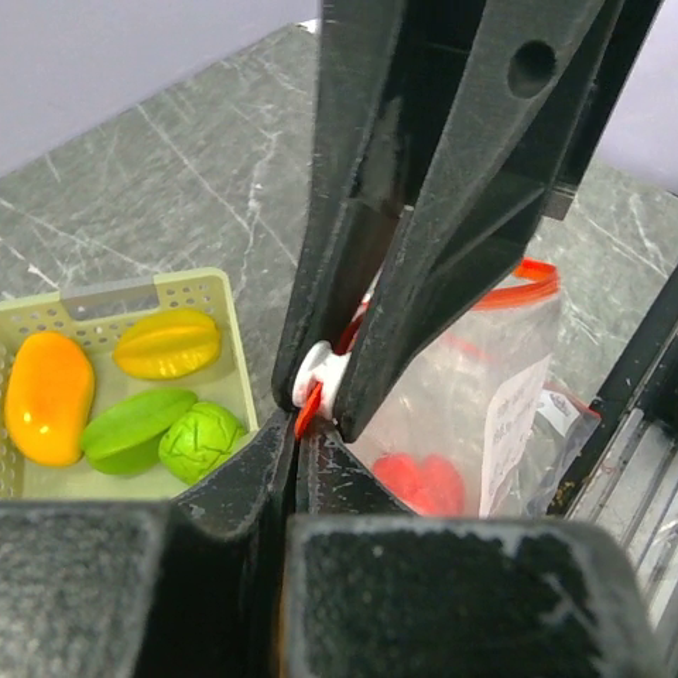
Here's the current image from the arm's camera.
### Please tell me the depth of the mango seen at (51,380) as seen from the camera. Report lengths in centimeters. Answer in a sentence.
The mango seen at (51,380) lies at roughly 45.8 centimeters from the camera.

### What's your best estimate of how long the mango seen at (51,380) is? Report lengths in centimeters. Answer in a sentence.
Based on the photo, the length of the mango seen at (51,380) is estimated at 11.1 centimeters.

